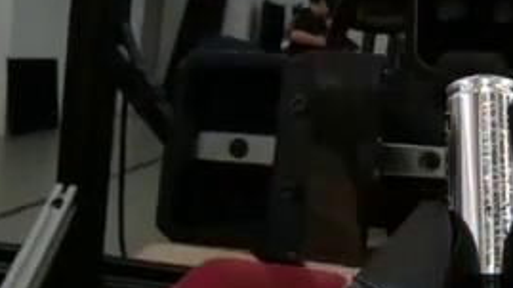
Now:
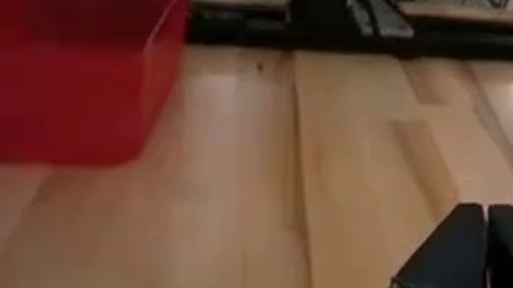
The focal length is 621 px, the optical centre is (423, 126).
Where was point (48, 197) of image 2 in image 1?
out of view
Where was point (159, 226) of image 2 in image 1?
out of view
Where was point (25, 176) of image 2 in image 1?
out of view
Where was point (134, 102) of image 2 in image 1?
out of view
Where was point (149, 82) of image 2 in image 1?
out of view
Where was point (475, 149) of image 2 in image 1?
out of view
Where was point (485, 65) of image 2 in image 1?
out of view
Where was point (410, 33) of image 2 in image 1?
out of view
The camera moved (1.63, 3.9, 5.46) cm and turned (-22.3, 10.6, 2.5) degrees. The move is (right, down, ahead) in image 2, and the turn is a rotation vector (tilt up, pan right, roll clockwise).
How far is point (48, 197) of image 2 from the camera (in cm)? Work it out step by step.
In image 1: out of view, so can't triangulate
Estimated depth ≈ 32.0 cm
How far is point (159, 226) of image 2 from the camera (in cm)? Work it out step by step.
In image 1: out of view, so can't triangulate
Estimated depth ≈ 31.2 cm
